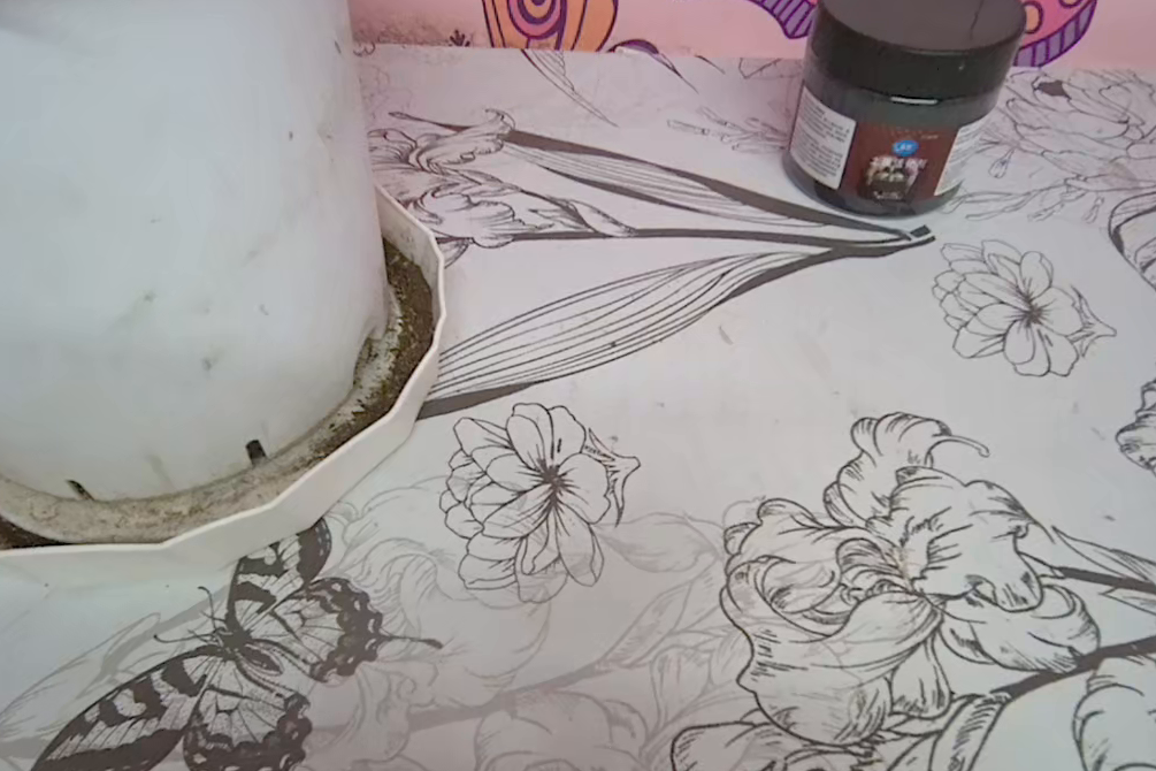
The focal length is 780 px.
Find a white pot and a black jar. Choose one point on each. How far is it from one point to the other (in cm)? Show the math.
White pot: pixel (16, 104), depth ≈ 13.2 cm
Black jar: pixel (921, 28), depth ≈ 25.9 cm
Gap in the image plane ≈ 22.6 cm
Depth gap = 25.9 − 13.2 = 12.7 cm
Total distance = √(gap in the image plane² + depth gap²) = √(22.6² + 12.7²) = 25.9 cm
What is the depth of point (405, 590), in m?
0.200
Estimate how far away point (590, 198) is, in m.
0.306
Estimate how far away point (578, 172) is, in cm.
31.8
